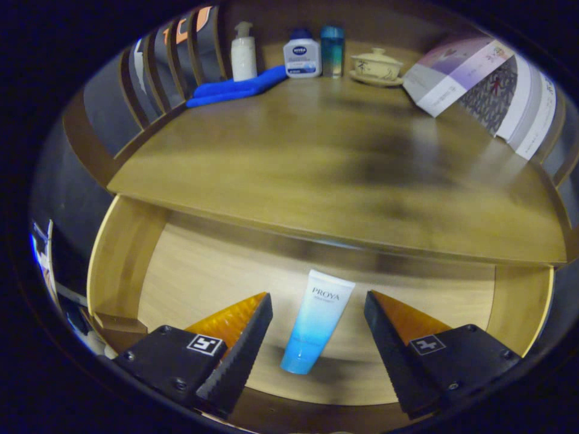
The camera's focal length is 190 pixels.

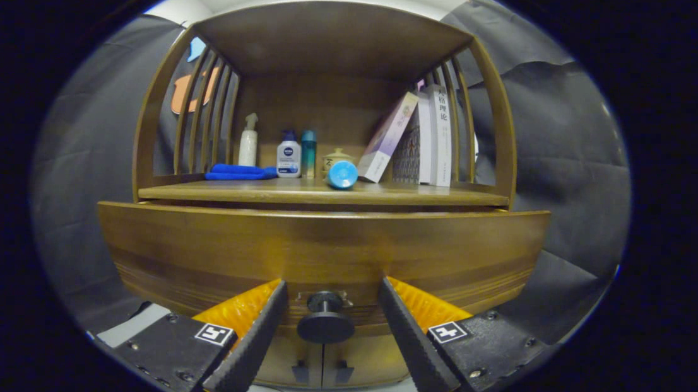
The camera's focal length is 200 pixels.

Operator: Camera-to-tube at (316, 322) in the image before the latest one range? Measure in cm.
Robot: 15.9 centimetres
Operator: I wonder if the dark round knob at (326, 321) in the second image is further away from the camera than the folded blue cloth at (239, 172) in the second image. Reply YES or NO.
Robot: NO
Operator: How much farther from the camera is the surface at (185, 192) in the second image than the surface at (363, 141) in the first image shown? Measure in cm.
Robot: 4.9 centimetres
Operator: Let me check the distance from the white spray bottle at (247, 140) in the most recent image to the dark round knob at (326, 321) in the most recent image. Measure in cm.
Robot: 50.6 centimetres
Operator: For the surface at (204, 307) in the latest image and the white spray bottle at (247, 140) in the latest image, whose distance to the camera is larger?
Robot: the white spray bottle at (247, 140) in the latest image
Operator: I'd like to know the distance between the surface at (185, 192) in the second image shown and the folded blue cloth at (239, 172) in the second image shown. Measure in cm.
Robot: 21.4 centimetres
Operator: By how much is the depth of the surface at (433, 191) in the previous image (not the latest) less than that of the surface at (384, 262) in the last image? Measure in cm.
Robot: 5.9 centimetres
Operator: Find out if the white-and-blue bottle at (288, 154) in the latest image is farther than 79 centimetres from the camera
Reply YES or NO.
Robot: NO
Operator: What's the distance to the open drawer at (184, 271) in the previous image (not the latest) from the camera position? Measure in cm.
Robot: 21.8 centimetres
